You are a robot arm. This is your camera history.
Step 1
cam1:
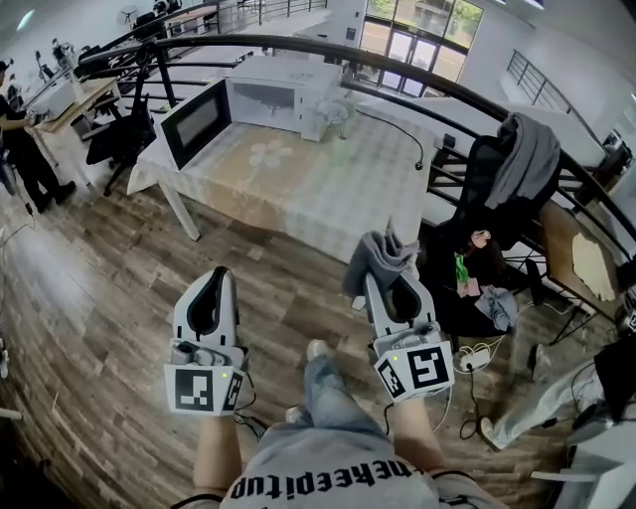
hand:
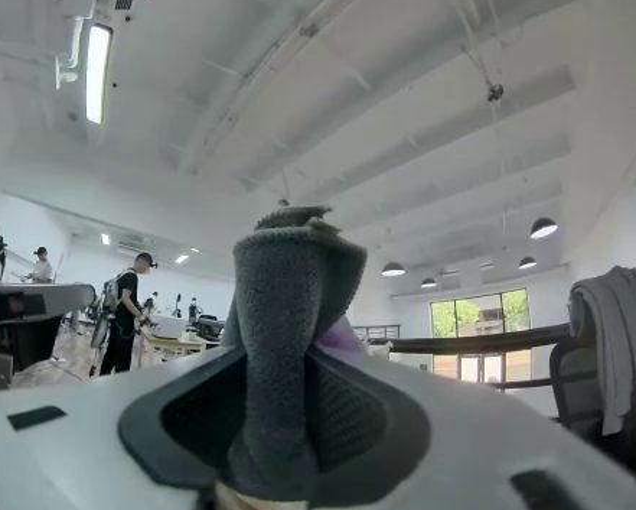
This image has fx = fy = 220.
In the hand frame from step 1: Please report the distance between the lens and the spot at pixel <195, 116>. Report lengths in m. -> ~2.17 m
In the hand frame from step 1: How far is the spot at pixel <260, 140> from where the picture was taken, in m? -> ~2.90 m
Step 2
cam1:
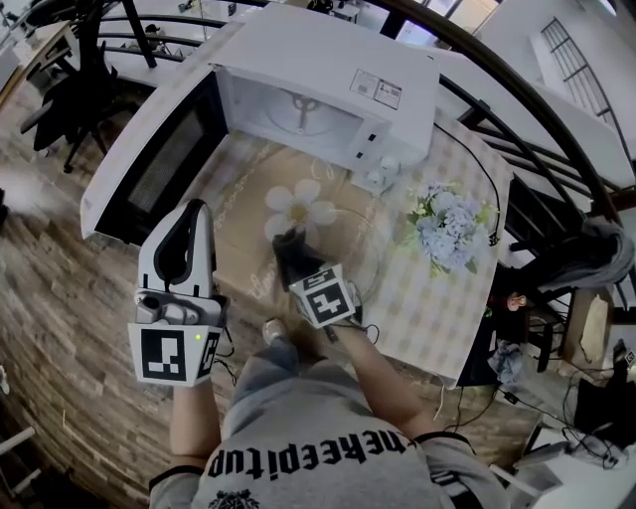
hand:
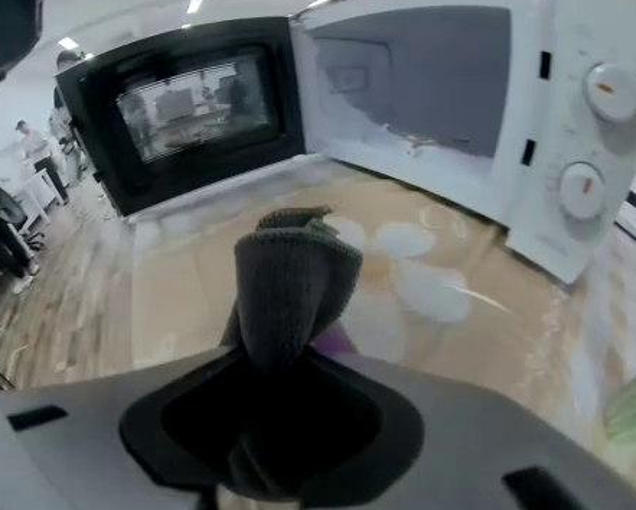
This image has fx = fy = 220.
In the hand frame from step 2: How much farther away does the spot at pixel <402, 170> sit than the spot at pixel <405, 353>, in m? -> ~0.15 m
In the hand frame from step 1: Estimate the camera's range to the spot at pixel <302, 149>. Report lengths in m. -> ~3.05 m
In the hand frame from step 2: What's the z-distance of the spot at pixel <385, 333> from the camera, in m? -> ~0.15 m
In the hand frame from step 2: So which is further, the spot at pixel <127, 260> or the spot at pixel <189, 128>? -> the spot at pixel <127, 260>
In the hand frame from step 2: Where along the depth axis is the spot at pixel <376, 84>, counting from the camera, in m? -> ~0.40 m
